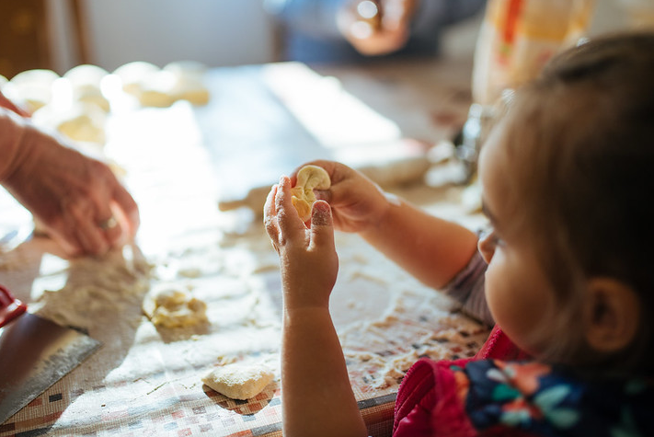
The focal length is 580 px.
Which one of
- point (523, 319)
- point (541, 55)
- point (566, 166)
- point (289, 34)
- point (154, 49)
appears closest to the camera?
point (566, 166)

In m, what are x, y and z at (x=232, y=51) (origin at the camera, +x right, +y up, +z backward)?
(-0.50, 0.87, -3.00)

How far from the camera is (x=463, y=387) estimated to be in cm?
51

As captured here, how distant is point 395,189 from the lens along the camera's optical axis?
3.80 feet

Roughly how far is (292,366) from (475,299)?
31cm

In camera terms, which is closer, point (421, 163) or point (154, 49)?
point (421, 163)

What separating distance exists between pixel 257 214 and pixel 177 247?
17 centimetres

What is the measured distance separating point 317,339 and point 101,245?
1.51ft

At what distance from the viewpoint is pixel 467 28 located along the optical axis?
2733 mm

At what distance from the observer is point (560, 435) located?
17.7 inches

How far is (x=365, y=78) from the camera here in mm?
1725

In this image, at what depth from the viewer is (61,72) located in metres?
2.52

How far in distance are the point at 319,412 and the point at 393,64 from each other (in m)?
1.52

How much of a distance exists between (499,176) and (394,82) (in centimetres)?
129

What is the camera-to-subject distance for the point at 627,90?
389 mm

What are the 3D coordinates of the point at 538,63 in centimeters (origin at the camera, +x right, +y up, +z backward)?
(42, 31, -115)

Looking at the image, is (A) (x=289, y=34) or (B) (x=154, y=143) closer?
(B) (x=154, y=143)

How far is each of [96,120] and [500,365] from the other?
0.99 m

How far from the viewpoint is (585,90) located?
414 millimetres

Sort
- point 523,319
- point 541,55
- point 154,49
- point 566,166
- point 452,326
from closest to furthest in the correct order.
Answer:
point 566,166, point 523,319, point 452,326, point 541,55, point 154,49

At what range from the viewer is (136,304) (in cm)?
78

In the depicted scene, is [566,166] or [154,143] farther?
[154,143]

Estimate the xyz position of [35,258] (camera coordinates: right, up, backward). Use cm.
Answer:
(-44, -6, -87)
